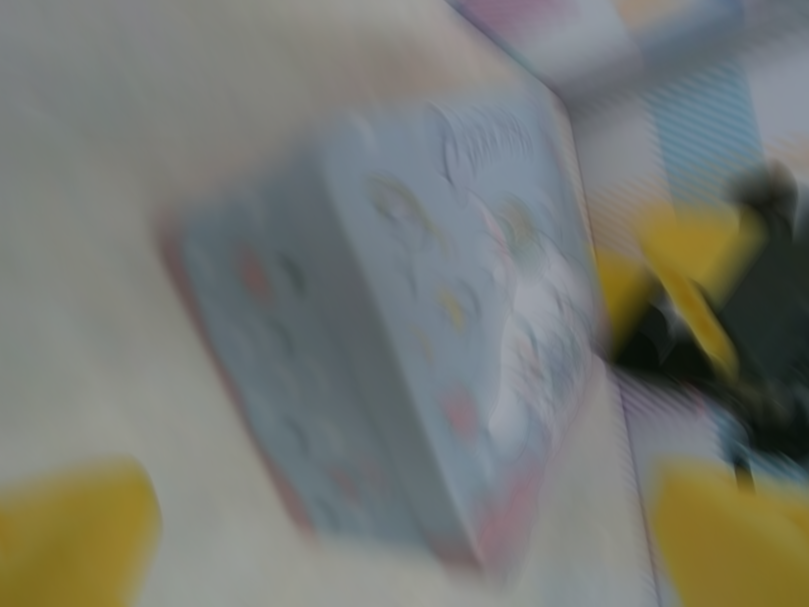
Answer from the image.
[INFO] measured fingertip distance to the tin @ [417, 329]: 40 millimeters
